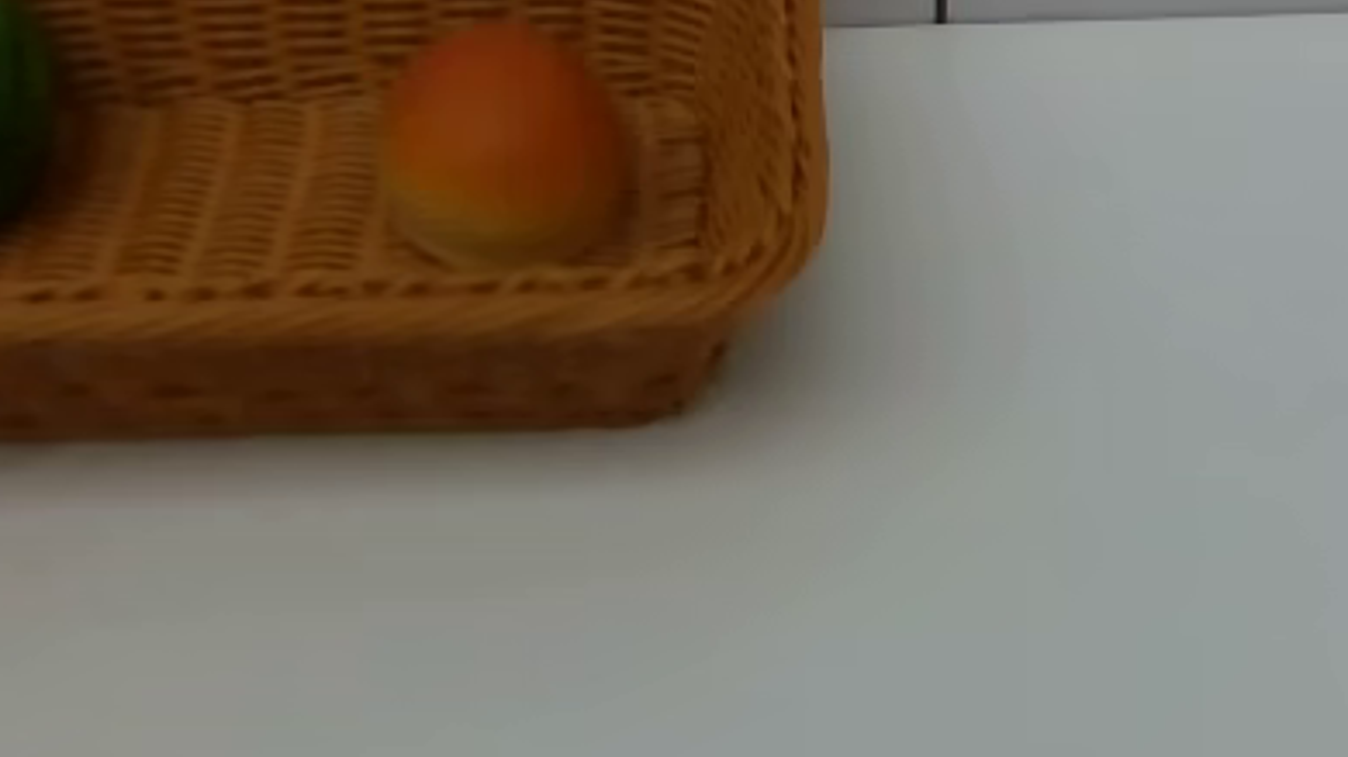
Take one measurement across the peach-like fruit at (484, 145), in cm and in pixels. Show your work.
Real size ≈ 6.5 cm
Opposite edges: (381, 145), (627, 145)
Apparent size = 627 − 381 = 246 px
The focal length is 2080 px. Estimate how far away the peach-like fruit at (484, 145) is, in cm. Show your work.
Depth = focal length × real size / apparent size = 2080 × 6.5 / 246 = 55.0 cm
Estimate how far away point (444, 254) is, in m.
0.56
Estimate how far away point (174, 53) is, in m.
0.62
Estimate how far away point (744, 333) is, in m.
0.57
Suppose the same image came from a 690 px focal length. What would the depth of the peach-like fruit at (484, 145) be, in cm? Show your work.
Depth = focal length × real size / apparent size = 690 × 6.5 / 246 = 18.2 cm
